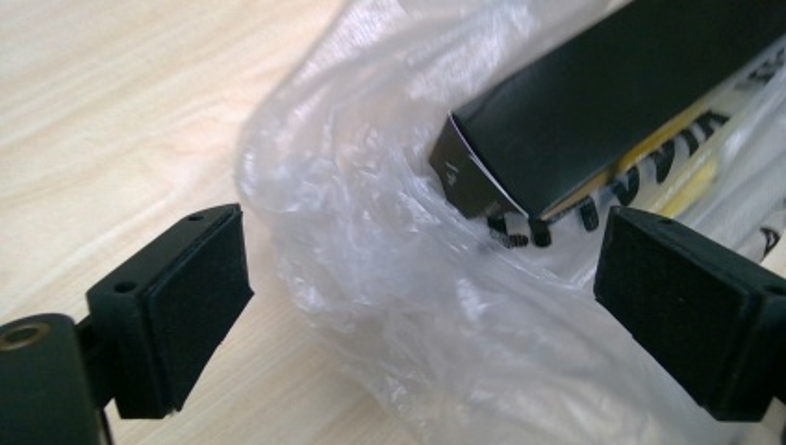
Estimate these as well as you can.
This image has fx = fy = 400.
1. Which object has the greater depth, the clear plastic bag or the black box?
clear plastic bag
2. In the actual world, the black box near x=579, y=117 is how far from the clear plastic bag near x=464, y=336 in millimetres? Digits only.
101
